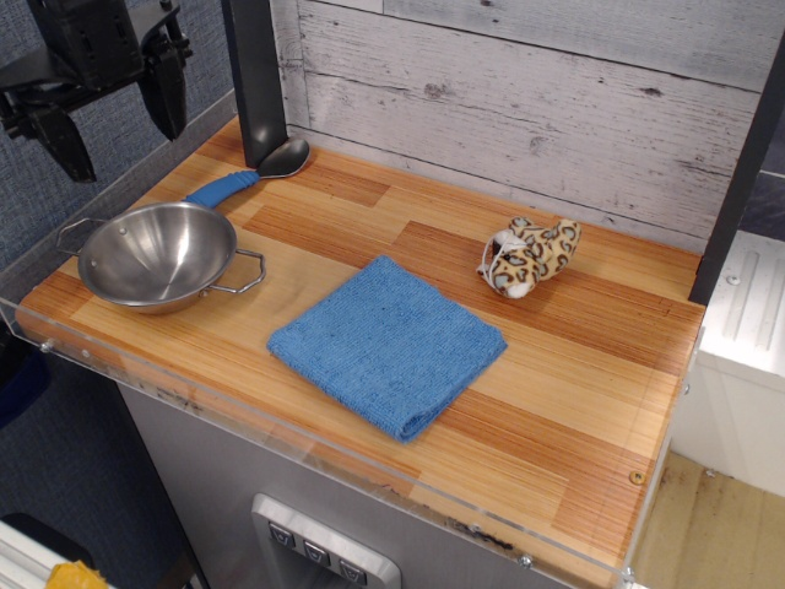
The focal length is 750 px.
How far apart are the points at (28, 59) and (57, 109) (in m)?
0.026
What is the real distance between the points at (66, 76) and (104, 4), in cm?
4.0
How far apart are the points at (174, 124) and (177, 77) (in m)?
0.027
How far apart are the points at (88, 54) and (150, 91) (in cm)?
7.3
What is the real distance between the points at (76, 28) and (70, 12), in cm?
0.7
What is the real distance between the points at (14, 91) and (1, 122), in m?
0.016
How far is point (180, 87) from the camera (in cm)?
38.9
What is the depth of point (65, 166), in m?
0.372
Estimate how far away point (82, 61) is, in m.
0.325
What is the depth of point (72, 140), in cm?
36.5
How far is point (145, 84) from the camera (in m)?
0.397
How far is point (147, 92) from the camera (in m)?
0.401
